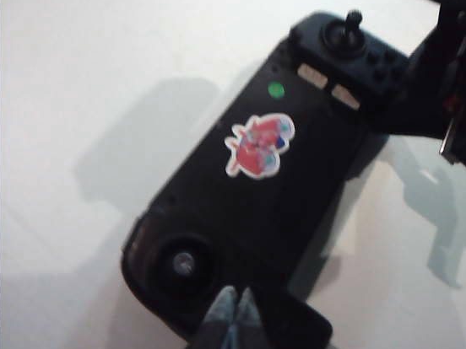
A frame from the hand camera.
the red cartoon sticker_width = 4 cm
